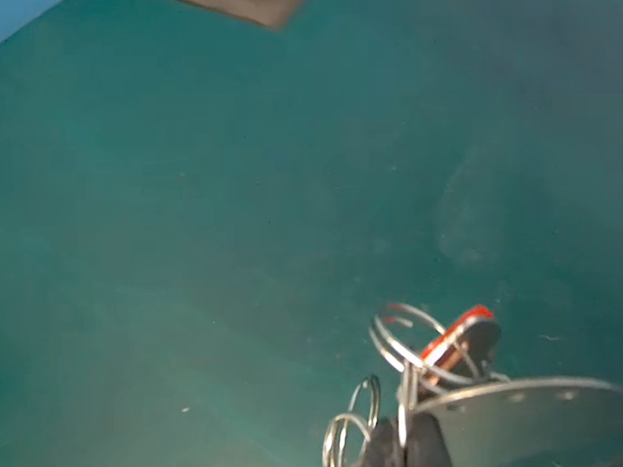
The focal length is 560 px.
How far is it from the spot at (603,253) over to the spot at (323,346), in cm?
The straight-line distance between the spot at (603,253) and the spot at (323,346) is 15.7 cm.
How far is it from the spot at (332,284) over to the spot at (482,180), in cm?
The straight-line distance between the spot at (332,284) and the spot at (482,180) is 10.6 cm.
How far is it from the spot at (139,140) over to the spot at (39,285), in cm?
The straight-line distance between the spot at (139,140) and the spot at (39,285) is 11.3 cm.
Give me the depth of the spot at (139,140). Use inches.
Along the camera's viewing axis, the spot at (139,140) is 17.6 in out.
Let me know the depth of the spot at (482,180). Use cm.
From where the picture was taken, the spot at (482,180) is about 32.5 cm away.
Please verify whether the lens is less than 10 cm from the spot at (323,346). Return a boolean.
False
